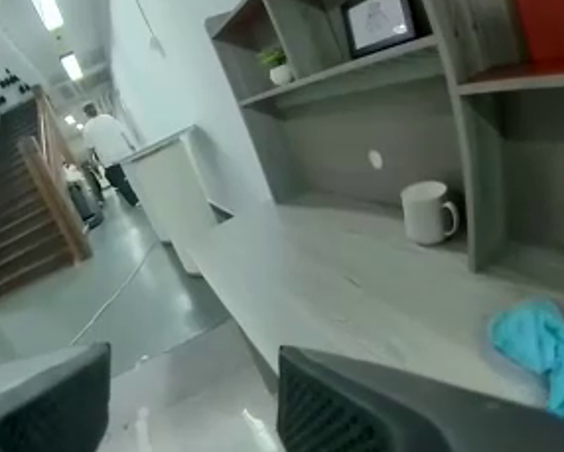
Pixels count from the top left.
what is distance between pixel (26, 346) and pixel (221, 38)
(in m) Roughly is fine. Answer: 1.99
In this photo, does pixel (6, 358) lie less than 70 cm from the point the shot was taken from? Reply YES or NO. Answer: NO.
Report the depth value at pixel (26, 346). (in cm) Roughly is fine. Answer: 133
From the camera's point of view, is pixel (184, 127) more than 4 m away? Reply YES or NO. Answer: NO.
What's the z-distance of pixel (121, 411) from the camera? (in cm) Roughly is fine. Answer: 108
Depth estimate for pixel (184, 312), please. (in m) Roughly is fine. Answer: 1.35
